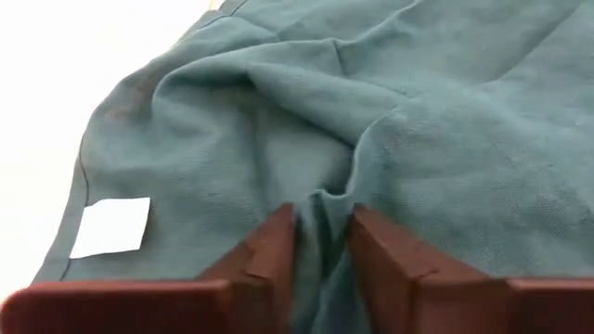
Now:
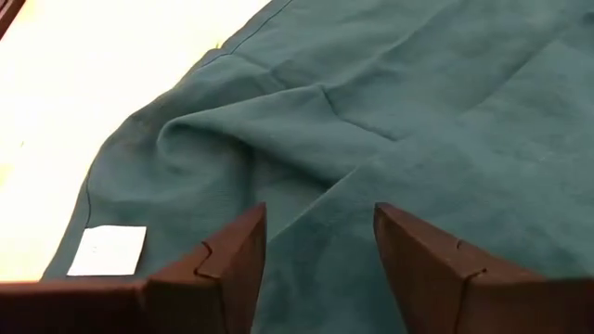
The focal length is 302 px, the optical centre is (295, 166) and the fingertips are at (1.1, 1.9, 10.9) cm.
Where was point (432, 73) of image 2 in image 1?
[448, 38]
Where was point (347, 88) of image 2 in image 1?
[360, 47]
